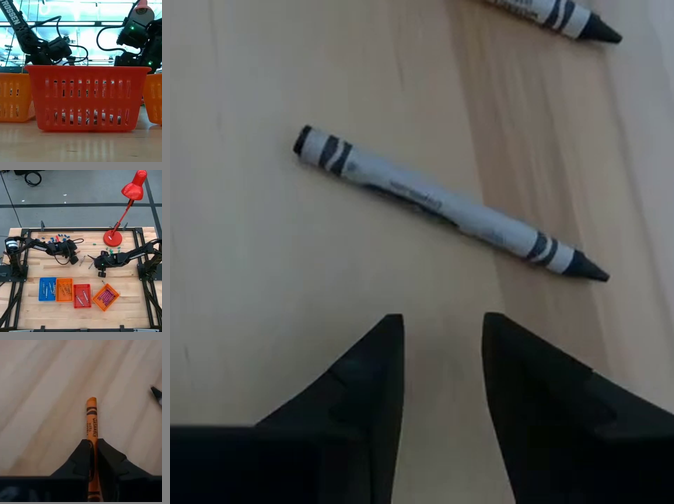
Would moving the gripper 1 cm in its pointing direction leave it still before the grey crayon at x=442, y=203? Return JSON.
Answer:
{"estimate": true}
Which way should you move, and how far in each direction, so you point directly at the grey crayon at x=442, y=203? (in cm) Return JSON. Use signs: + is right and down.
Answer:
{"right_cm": 0.1, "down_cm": -2.6}
